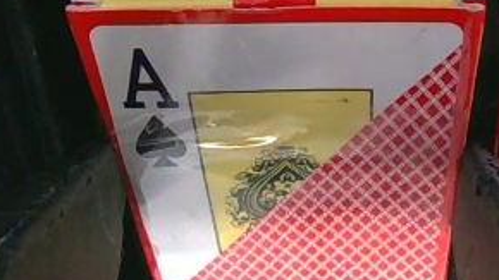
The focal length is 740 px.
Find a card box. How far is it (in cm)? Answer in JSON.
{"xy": [276, 48], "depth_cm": 11.8}
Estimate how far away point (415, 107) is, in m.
0.126
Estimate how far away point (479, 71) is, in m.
0.133
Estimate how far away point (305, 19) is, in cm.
11.4
